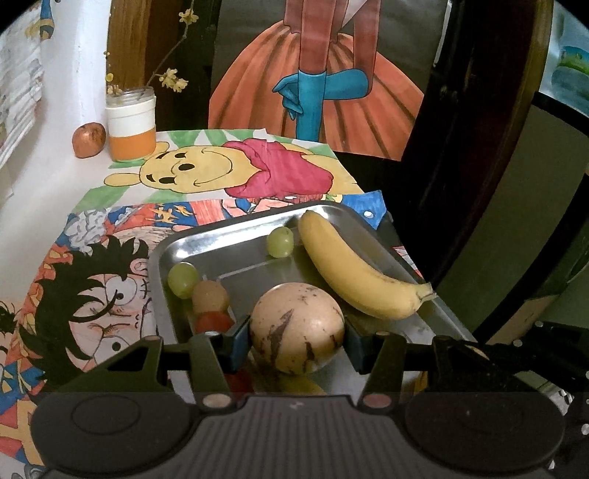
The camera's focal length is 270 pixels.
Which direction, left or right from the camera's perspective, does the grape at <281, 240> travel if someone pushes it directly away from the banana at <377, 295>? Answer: left
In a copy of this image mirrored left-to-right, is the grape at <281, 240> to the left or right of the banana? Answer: right
